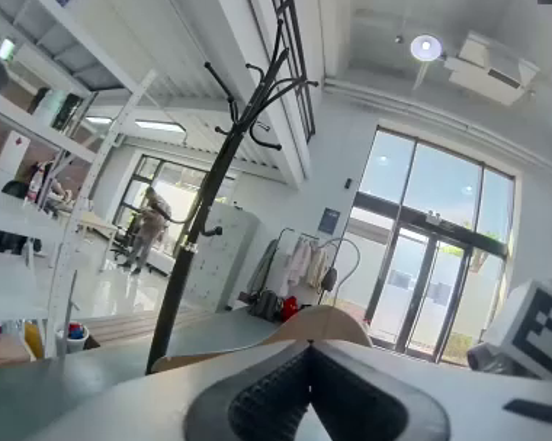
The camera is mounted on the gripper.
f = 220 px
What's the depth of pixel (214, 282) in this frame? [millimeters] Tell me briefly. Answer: Looking through the camera, pixel (214, 282) is about 3679 millimeters away.
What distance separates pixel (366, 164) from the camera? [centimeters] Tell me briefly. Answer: The distance from the camera to pixel (366, 164) is 419.5 centimeters.
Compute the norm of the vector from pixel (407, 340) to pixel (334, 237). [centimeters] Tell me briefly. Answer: In the real scene, pixel (407, 340) and pixel (334, 237) are separated by 240.8 centimeters, point to point.
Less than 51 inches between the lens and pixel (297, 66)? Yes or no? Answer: No.
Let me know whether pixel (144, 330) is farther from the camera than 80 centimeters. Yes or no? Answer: Yes.
